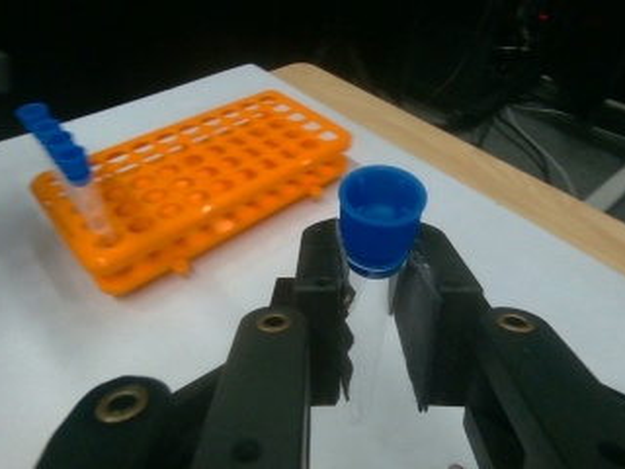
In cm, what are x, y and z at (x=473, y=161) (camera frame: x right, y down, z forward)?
(18.3, -8.3, 47.3)

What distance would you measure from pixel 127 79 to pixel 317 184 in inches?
35.16

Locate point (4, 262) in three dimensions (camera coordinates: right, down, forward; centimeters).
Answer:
(-23.9, 2.2, 33.6)

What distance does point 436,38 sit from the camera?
139.7 centimetres

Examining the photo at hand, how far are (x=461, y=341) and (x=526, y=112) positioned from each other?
6.553 ft

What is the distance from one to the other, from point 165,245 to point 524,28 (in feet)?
6.104

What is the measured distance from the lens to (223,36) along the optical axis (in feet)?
4.129

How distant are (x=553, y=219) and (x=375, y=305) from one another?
1.263ft

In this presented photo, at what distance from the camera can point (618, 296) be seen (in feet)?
1.037

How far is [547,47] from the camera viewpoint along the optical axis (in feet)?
5.788

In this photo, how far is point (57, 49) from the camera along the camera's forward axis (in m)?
0.909

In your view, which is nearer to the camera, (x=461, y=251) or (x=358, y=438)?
(x=358, y=438)

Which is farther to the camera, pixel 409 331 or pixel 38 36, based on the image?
pixel 38 36

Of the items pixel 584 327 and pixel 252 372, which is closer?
pixel 252 372

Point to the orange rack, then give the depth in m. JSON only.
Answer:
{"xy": [209, 170], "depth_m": 0.348}

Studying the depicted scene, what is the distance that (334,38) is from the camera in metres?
1.515

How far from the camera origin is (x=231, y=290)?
319mm

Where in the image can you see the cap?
[383, 217]

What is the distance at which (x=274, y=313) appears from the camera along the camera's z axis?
0.241ft
